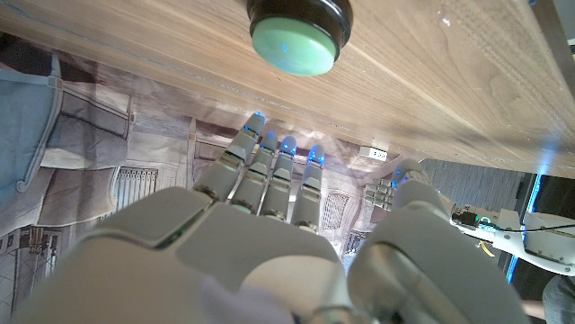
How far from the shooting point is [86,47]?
42.3cm

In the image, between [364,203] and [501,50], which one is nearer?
[501,50]

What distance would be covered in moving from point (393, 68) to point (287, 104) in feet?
1.070

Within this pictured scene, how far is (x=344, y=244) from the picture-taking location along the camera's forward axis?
118.2cm

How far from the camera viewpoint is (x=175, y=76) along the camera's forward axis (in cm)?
49.3

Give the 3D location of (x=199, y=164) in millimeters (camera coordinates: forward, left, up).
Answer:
(681, 308, 16)

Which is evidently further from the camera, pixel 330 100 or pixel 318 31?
pixel 330 100

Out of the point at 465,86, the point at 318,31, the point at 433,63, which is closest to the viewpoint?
the point at 318,31

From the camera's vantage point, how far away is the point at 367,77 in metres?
0.249

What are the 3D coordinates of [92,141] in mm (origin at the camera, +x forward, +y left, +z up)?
(579, 573, 73)

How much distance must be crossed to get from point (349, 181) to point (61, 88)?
112.4cm

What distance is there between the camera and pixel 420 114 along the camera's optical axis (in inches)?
13.53

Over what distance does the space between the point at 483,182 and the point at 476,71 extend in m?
2.299

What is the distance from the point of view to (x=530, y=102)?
214 millimetres

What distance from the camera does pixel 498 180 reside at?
5.980 feet

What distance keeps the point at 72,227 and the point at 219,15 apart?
0.766 metres

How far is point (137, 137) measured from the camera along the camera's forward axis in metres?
0.632

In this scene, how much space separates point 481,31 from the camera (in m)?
0.137

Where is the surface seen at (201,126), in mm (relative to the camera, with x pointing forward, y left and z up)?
(673, 299, 132)

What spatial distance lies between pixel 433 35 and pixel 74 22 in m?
0.467

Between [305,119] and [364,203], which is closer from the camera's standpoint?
[305,119]

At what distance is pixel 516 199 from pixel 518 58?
100.75 inches

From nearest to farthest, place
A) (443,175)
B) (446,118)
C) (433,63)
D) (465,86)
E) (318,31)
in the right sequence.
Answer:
(318,31) < (433,63) < (465,86) < (446,118) < (443,175)
